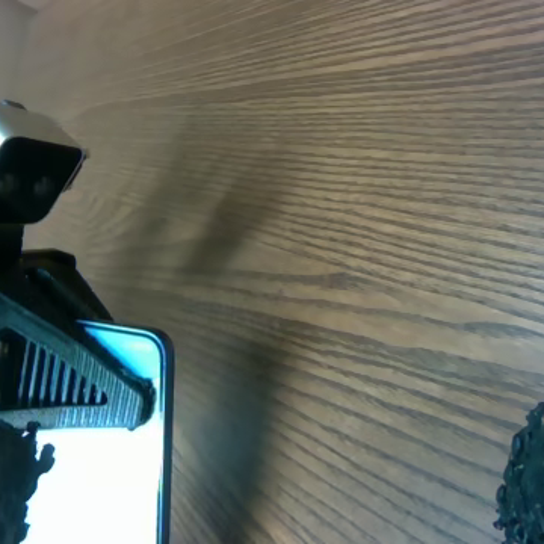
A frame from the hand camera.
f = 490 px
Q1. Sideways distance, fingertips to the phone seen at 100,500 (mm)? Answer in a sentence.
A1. Taken left-right from the claw, the phone seen at 100,500 is located 73 mm to the left.

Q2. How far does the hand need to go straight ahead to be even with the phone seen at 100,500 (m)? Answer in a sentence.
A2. The forward distance from the fingertips along the tool axis to the phone seen at 100,500 is 0.072 m.

